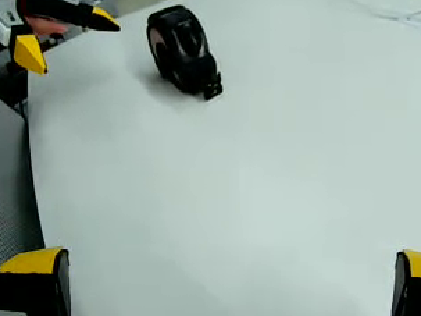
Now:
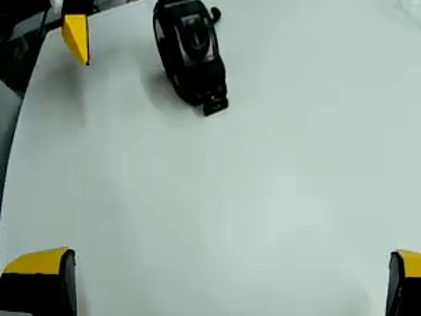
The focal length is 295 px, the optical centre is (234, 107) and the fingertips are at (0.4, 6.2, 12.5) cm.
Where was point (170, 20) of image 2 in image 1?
[167, 26]
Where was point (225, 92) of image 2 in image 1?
[219, 80]
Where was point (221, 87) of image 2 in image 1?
[215, 76]
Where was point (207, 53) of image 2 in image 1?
[200, 50]
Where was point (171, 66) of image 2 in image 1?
[169, 65]
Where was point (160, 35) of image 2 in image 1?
[157, 40]
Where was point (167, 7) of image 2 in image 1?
[163, 17]
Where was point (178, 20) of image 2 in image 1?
[175, 25]
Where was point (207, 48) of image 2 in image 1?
[200, 45]
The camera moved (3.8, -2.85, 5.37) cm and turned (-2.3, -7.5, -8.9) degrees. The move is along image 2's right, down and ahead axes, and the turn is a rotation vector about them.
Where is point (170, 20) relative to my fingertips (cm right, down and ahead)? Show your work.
Match in image 1: (167, 26)
Lens distortion: small
Without the rotation = (167, 26) rotated by (2.3, 7.5, 8.9) degrees = (220, 8)
Shift in x = 220 - 170 = 50 px
Pixels from centre = 220 - 234 = -14 px
Depth = (focal length · move right - pixels from centre · move ahead) / shift = (295 · 3.8 - (-14) · 5.37) / 50 = (1121 - (-75.18)) / 50 = 1196.18 / 50 = 23.9 cm
Right of the camera ≈ -5.5 cm
Down from the camera ≈ -7.5 cm
Offset = (right, down, depth) - fingertips = (-5.5, -7.5, 23.9) - (0.4, 6.2, 12.5) = (-5.9, -13.7, 11.4) cm
Would closing now pinch that exact spot? no
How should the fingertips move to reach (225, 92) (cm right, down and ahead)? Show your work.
Match in image 1: (219, 80)
Lens distortion: small
Without the rotation = (219, 80) rotated by (2.3, 7.5, 8.9) degrees = (263, 69)
Shift in x = 263 - 225 = 38 px
Pixels from centre = 263 - 234 = 29 px
Depth = (focal length · move right - pixels from centre · move ahead) / shift = (295 · 3.8 - 29 · 5.37) / 38 = (1121 - 155.73) / 38 = 965.27 / 38 = 25.4 cm
Right of the camera = (x - centre x) · depth / focal length = (225 - 234) · 25.4 / 295 = -0.8 cm
Down from the camera = (y - centre y) · depth / focal length = (92 - 107) · 25.4 / 295 = -1.3 cm
Offset = (right, down, depth) - fingertips = (-0.8, -1.3, 25.4) - (0.4, 6.2, 12.5) = (-1.2, -7.5, 12.9) cm
Would closing now pinch that exact spot? no
